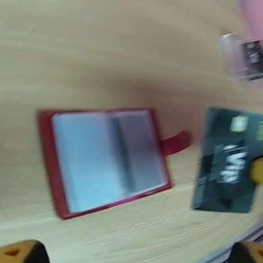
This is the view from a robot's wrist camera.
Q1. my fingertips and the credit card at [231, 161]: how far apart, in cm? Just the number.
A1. 13.5

